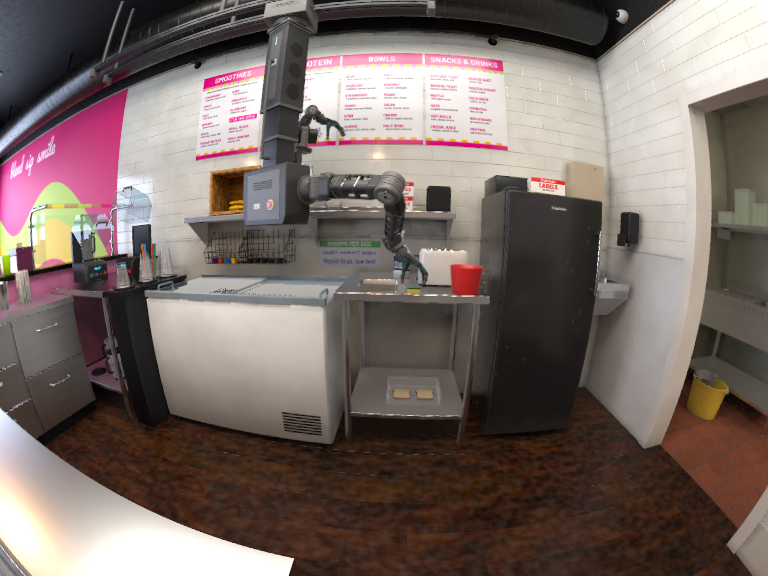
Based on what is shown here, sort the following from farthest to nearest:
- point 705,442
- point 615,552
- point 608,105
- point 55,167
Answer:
point 55,167
point 608,105
point 705,442
point 615,552

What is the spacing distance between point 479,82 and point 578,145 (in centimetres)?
85.5

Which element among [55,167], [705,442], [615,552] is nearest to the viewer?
[615,552]

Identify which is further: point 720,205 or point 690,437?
point 720,205

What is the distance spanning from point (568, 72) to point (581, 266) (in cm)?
160.8

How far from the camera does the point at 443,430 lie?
182.8cm

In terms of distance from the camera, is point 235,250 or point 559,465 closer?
point 559,465

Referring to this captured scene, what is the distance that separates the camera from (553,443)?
1591mm

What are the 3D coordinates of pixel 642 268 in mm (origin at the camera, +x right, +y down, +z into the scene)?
(1663, -125, 1595)

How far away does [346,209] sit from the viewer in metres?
2.098

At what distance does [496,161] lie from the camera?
1.974 meters

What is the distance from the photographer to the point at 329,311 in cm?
156.2

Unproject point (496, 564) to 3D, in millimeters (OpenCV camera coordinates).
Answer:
(435, 1068, 860)

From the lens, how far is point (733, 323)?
1436 millimetres

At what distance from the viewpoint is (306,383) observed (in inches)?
61.24

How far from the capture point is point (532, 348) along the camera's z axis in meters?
1.577

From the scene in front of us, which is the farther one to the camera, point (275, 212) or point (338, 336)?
point (338, 336)

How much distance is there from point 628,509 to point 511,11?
2921 mm

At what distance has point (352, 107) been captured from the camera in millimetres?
1963

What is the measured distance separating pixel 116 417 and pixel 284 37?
2.536m

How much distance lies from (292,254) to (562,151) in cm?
208.2

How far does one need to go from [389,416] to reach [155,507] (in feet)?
4.350

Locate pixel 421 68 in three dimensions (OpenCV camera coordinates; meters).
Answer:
(0.263, -1.537, 1.874)
